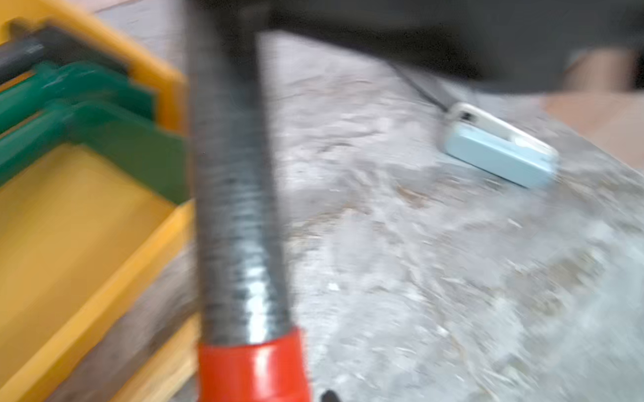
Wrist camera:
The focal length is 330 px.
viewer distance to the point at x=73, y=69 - 218 mm
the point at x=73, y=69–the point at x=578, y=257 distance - 443 mm
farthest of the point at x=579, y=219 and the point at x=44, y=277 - The point at x=579, y=219
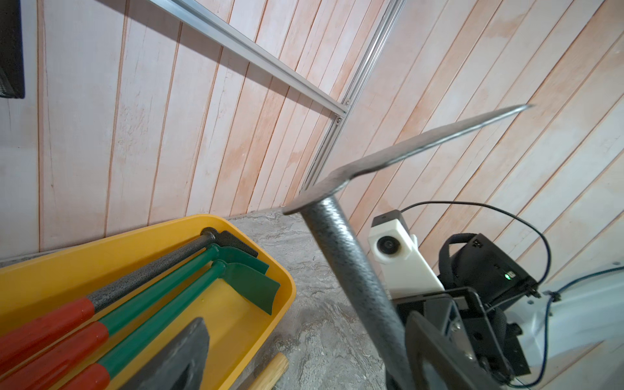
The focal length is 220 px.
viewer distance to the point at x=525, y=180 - 580 mm
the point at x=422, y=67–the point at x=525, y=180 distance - 410 mm
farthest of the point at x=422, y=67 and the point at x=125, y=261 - The point at x=422, y=67
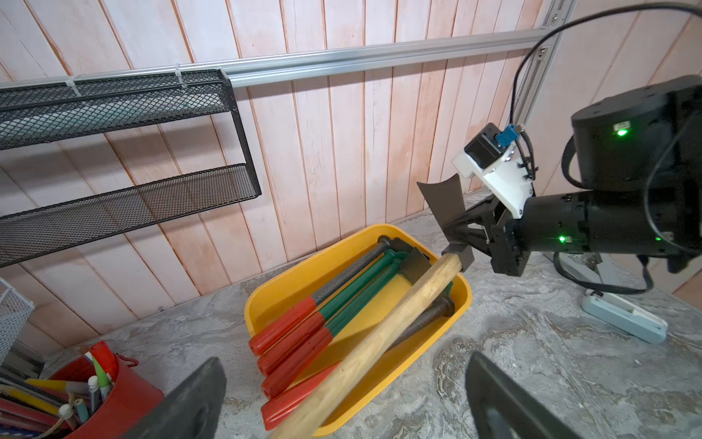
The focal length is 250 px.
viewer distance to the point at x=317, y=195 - 550 mm
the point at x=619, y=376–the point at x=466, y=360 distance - 226 mm
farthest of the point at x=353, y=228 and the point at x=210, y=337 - The point at x=353, y=228
